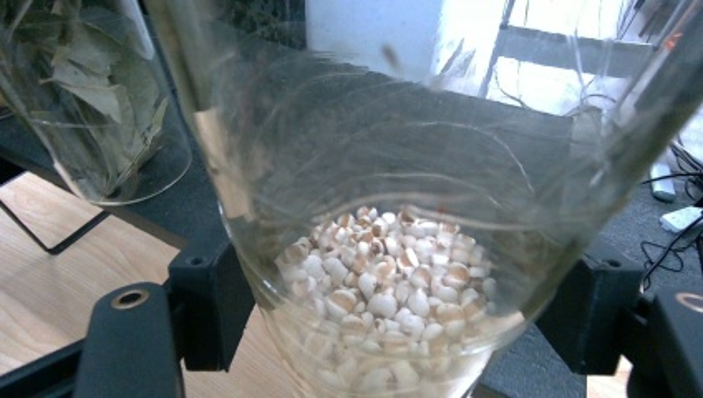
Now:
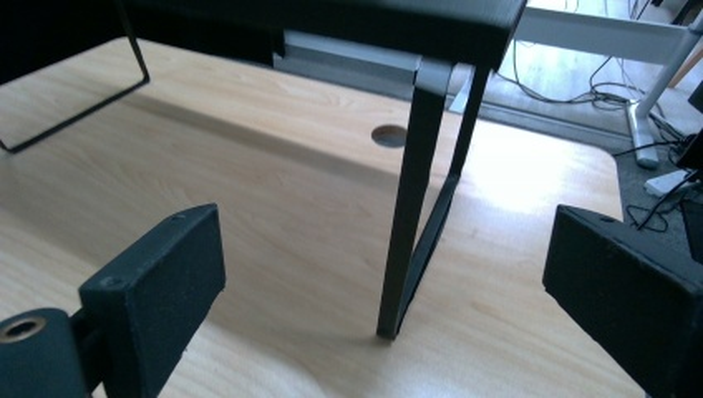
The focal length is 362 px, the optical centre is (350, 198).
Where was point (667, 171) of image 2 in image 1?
[683, 205]
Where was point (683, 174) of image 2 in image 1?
[699, 210]
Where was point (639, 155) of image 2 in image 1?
[655, 186]
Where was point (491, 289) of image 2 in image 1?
out of view
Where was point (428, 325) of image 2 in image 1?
out of view
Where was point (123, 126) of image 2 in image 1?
hidden
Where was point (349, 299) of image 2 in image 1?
out of view
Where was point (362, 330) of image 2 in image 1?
out of view
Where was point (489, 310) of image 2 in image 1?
out of view
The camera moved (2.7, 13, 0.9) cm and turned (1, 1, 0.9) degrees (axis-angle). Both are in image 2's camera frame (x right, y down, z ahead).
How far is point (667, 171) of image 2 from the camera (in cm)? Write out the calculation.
In image 1: (683, 205)
Lens distortion: small
Corrected for the turn = (683, 205) rotated by (-1, -1, -0.9) degrees = (672, 206)
Shift in y = 206 - 171 = 35 px
Pixels from centre = 206 - 198 = 8 px
Depth = (focal length * move down - pixels from centre * move ahead) / shift = (362 * 13 - 8 * 0.9) / 35 = (4706 - 7.2) / 35 = 4698.8 / 35 = 134.3 cm
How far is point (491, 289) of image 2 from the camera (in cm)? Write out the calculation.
In image 1: out of view, so can't triangulate
Estimated depth ≈ 29.1 cm
